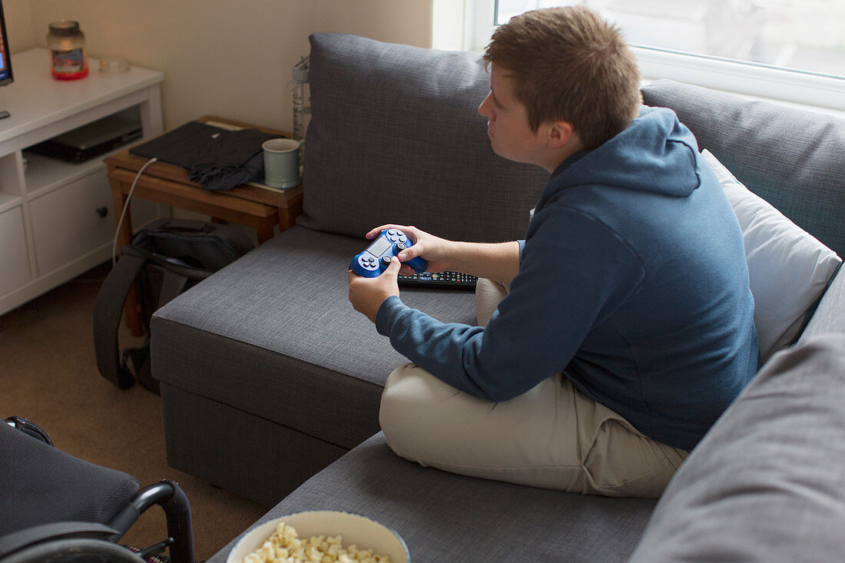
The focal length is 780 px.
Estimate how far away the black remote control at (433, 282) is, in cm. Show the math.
Edge pixels: (398, 278), (477, 281)
Physical size across the view ≈ 18.3 cm
Apparent size = √((477 - 398)² + (281 - 278)²) = 79 px
Depth = focal length · physical size / apparent size = 780 · 18.3 / 79 = 180.7 cm
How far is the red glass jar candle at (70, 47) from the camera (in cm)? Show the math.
Edge pixels: (63, 20), (70, 80)
Physical size across the view ≈ 18.8 cm
Apparent size = √((70 - 63)² + (80 - 20)²) = 60 px
Depth = focal length · physical size / apparent size = 780 · 18.8 / 60 = 244.4 cm
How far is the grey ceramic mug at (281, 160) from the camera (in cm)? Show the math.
Edge pixels: (281, 138), (281, 189)
Physical size across the view ≈ 14.0 cm
Apparent size = 189 - 138 = 51 px
Depth = focal length · physical size / apparent size = 780 · 14.0 / 51 = 214.1 cm
